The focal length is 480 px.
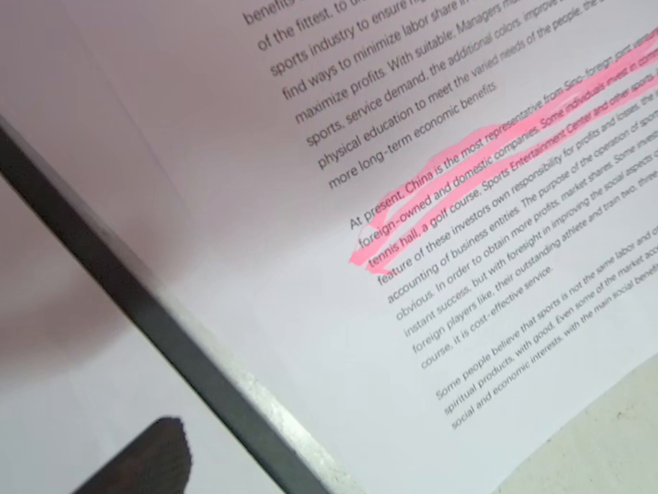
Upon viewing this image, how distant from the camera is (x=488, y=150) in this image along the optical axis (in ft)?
0.47

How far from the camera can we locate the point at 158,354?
5.36 inches

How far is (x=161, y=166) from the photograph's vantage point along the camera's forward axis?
0.12 metres

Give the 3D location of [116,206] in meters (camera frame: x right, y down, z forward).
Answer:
(-0.049, -0.010, 0.125)

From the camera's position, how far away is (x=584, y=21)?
138 mm

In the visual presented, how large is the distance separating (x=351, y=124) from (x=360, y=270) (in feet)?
0.13

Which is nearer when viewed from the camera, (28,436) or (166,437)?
(166,437)

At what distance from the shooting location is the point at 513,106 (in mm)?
141

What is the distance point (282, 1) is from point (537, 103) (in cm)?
8.4

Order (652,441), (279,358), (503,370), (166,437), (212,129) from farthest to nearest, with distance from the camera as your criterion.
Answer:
(652,441) → (503,370) → (279,358) → (212,129) → (166,437)

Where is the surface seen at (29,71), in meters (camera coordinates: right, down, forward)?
(-0.063, -0.036, 0.114)

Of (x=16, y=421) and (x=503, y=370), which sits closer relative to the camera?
(x=16, y=421)

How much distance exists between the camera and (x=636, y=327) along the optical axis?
177mm

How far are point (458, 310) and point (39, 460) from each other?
114 millimetres

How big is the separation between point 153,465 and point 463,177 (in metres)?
0.10

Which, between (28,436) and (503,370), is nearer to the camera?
(28,436)

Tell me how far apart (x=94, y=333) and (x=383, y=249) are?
7.4cm

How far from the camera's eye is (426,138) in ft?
0.45

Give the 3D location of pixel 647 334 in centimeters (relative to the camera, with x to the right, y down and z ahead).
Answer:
(12.8, 3.3, 18.0)

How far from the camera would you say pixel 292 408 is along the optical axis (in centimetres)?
15.1

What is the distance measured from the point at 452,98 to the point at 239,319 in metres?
0.08

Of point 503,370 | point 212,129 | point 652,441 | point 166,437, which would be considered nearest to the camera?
point 166,437

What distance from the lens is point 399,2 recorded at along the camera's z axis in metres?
0.12
